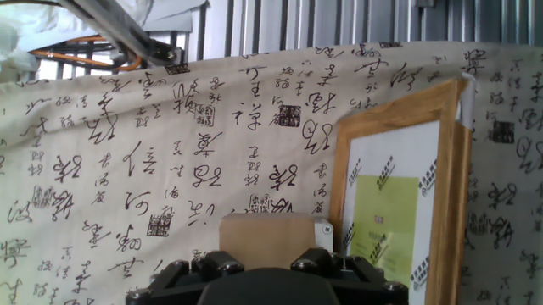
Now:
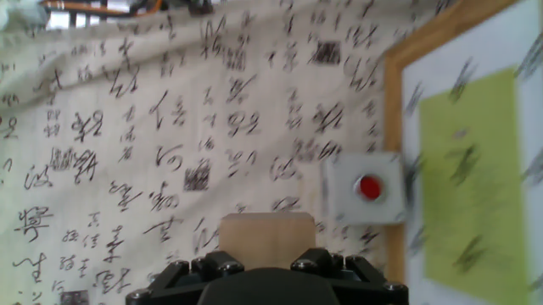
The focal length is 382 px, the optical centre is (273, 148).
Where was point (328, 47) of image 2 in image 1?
[290, 110]
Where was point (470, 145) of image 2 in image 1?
[384, 232]
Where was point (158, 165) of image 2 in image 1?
[126, 209]
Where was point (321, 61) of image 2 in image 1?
[282, 123]
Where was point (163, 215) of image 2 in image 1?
[126, 255]
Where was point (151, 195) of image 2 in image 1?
[118, 235]
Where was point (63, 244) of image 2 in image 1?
[38, 272]
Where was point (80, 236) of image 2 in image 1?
[53, 267]
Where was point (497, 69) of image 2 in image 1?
[406, 176]
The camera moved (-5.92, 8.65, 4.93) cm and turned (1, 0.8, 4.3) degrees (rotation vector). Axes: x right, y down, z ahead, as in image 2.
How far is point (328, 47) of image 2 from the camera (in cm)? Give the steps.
Match in image 1: (290, 110)
Lens distortion: small
With the camera's turn undone = (290, 110) rotated by (-1, -0.8, -4.3) degrees = (282, 116)
Shift in y = 116 − 47 = 69 px
Pixels from centre = 116 − 148 = -32 px
Depth = (focal length × move down − pixels from centre × move ahead) ÷ shift = (382 × 8.65 − (-32) × 4.93) ÷ 69 = (3304.3 − (-157.76)) ÷ 69 = 3462.06 ÷ 69 = 50.2 cm
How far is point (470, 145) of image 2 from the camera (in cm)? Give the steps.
Match in image 1: (384, 232)
Lens distortion: small
With the camera's turn undone = (384, 232) rotated by (-1, -0.8, -4.3) degrees = (385, 230)
Shift in x = 385 − 470 = -85 px
Pixels from centre = 385 − 273 = 112 px
Depth = (focal length × move right − pixels from centre × move ahead) ÷ shift = (382 × (-5.92) − 112 × 4.93) ÷ (-85) = (-2261.44 − 552.16) ÷ (-85) = -2813.6 ÷ (-85) = 33.1 cm
